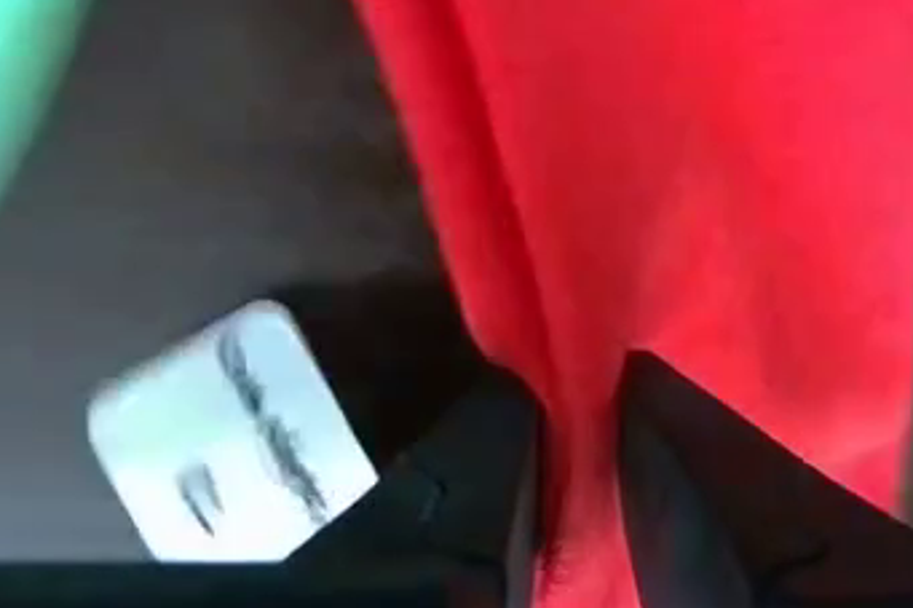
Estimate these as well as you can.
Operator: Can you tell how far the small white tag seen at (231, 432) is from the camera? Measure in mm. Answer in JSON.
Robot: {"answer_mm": 139}
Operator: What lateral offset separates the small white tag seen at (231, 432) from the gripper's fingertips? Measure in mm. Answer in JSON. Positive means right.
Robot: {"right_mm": -55}
